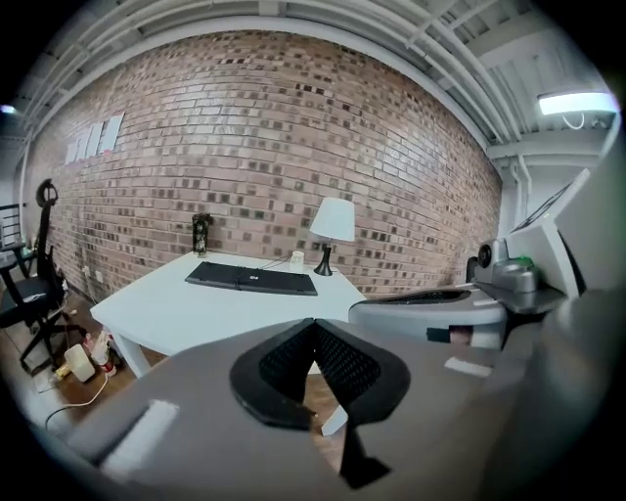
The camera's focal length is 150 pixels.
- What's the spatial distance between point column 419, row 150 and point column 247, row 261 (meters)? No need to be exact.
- Just about 1.34 meters.
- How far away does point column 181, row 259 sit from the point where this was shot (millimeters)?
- 525 millimeters from the camera.
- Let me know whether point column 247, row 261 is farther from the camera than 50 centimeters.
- yes
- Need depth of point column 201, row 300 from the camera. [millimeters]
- Around 333 millimeters.
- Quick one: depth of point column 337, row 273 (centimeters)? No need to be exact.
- Point column 337, row 273 sits about 77 centimeters away.
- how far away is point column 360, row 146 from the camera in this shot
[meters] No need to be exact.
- About 0.74 meters.
